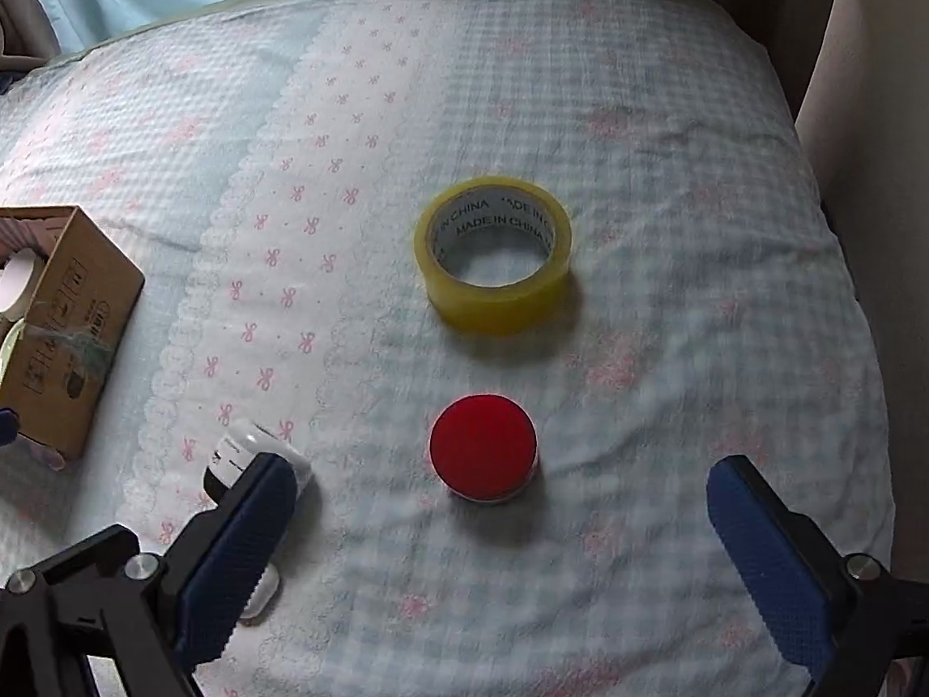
<question>Along a one-metre shelf, which could you line up more of, end to end: the yellow tape roll at (485, 203) or the red lid at (480, 440)?</question>
<answer>the red lid</answer>
<question>If a loop walks image rows from top to bottom, which of the red lid at (480, 440) or the yellow tape roll at (485, 203) does it hit first?</question>
<answer>the yellow tape roll</answer>
<question>Suppose you set the red lid at (480, 440) and the yellow tape roll at (485, 203) one over the other. Which one could fully conceal the other beneath it, the red lid at (480, 440) or the yellow tape roll at (485, 203)?</question>
<answer>the yellow tape roll</answer>
